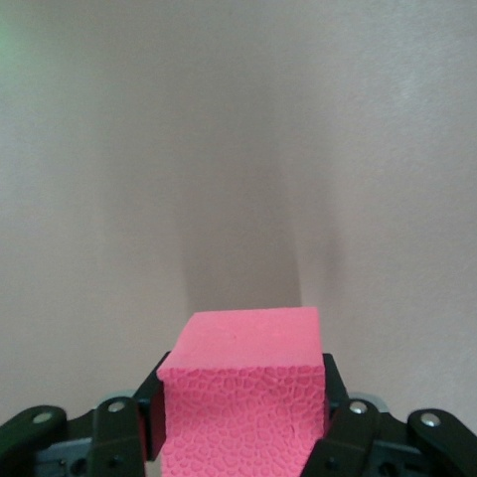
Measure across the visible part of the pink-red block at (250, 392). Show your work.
Actual size: about 5.3 cm
Edge pixels: (165, 395), (324, 391)
Size in the image = sqrt((324 - 165)^2 + (395 - 391)^2) = 159 px
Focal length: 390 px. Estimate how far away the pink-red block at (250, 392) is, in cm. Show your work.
Depth = focal length * actual size / size in the image = 390 * 5.3 / 159 = 13.0 cm
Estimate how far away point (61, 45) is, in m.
0.264
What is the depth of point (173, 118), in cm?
24.8
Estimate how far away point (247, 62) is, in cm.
24.1
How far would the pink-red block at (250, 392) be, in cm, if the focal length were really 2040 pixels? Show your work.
Depth = focal length * actual size / size in the image = 2040 * 5.3 / 159 = 68.0 cm
